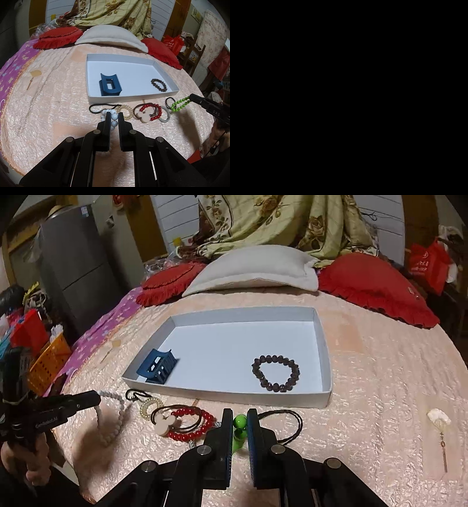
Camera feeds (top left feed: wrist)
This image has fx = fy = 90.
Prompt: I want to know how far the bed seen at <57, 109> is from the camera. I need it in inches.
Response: Somewhere near 7.0 in.

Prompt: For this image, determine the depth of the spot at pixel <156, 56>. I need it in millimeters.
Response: Roughly 522 mm.

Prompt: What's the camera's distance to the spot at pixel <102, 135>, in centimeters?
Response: Maybe 7.2 cm.

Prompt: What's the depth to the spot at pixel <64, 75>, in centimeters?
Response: Roughly 24.7 cm.

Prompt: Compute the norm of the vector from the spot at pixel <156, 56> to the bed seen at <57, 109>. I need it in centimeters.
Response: approx 62.9 cm

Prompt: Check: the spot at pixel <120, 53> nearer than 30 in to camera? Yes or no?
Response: yes

